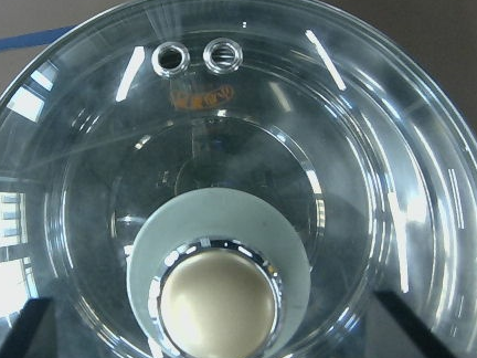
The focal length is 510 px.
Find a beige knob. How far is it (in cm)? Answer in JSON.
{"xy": [216, 303], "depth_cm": 16.5}
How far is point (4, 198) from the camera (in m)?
0.24
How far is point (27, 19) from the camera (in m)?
0.37
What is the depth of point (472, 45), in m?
0.34
